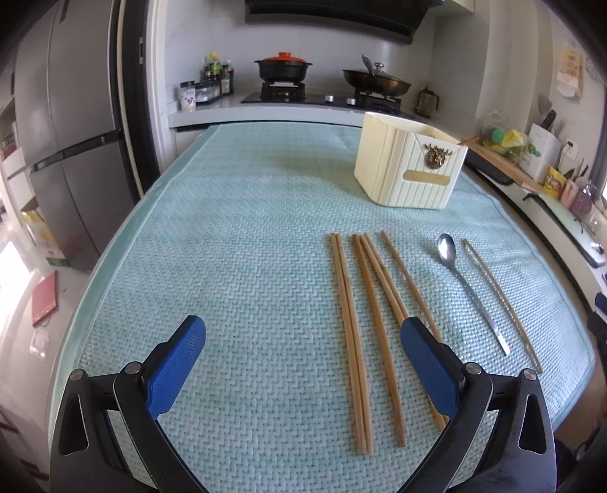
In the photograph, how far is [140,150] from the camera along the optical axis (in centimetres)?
62.3

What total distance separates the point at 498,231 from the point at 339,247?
35.8 centimetres

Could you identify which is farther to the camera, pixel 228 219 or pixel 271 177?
pixel 271 177

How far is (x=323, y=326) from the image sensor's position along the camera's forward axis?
195 millimetres

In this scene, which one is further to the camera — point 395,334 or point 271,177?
point 271,177

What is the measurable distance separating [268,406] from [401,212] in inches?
12.81

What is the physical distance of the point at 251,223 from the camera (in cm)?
29.3

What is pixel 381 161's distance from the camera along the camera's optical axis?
31.5cm

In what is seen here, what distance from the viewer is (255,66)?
37.30 inches

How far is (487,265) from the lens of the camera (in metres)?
0.268

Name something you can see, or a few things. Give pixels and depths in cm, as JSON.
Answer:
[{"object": "pale-green woven mat", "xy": [227, 246], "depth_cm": 25.8}, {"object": "long-handled steel spoon", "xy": [466, 287], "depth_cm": 23.6}]

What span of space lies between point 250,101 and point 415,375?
900mm

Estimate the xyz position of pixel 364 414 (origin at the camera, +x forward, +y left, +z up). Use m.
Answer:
(0.134, -0.045, -0.118)

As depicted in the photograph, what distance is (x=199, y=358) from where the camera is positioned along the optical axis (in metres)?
0.162

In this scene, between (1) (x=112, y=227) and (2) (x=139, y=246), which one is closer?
(2) (x=139, y=246)

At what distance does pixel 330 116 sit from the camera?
0.684m

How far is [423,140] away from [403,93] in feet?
2.724

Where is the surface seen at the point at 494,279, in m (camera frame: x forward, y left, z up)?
(0.239, -0.264, -0.039)
